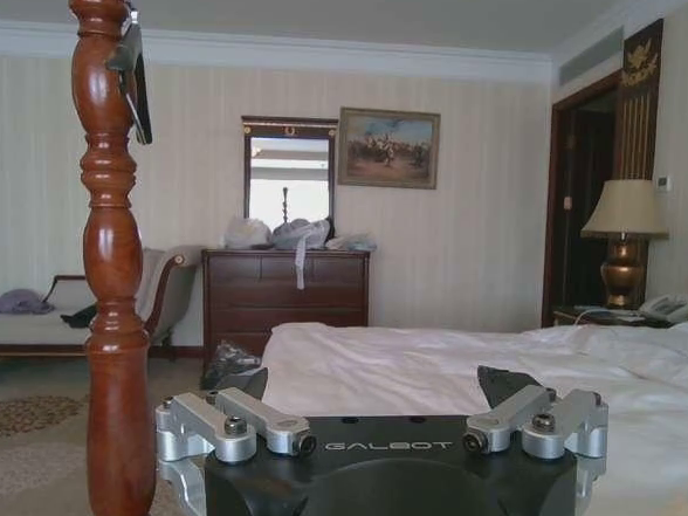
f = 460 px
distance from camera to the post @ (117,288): 67cm
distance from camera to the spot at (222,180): 364cm
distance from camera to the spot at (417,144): 376cm
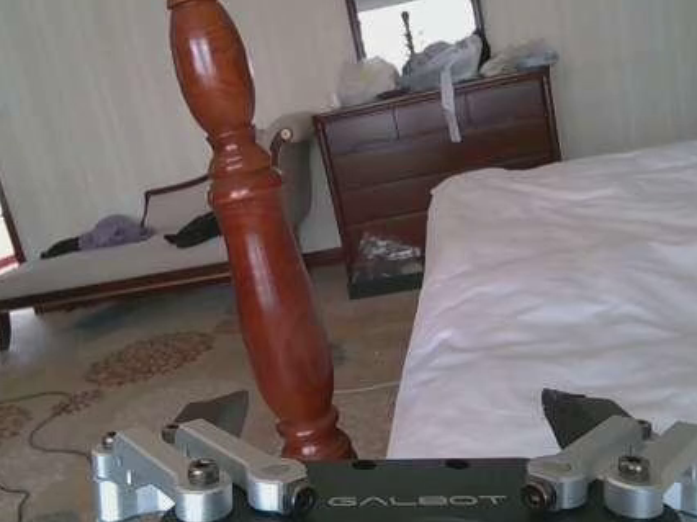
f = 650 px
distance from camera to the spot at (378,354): 238cm
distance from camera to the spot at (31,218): 409cm
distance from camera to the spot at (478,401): 54cm
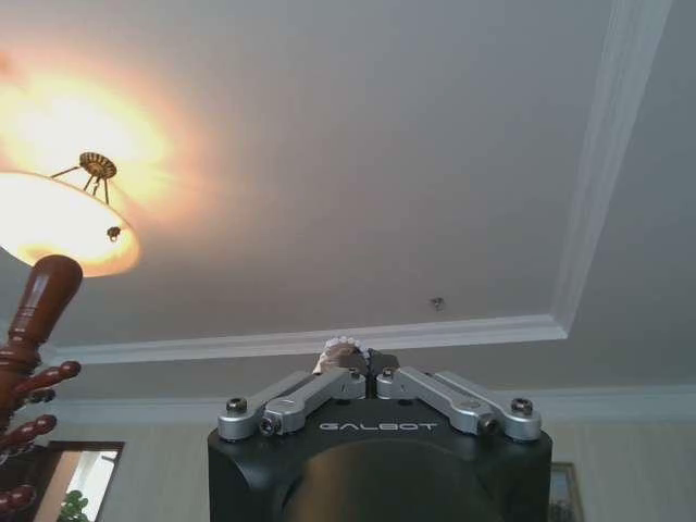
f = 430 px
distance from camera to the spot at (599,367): 286cm
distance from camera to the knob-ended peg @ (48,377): 68cm
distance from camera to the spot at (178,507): 360cm
